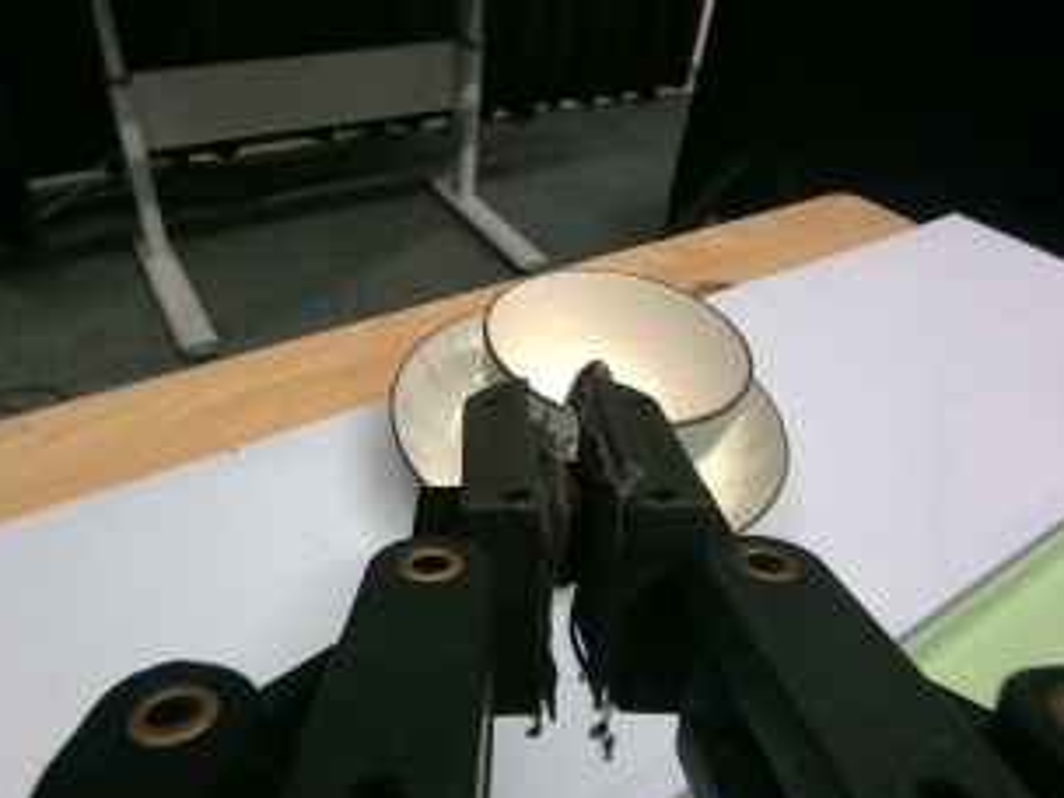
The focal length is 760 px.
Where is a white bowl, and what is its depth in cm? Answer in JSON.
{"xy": [568, 320], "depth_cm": 36.3}
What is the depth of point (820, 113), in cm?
127.3
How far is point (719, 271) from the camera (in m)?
0.561
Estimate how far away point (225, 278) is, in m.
1.646
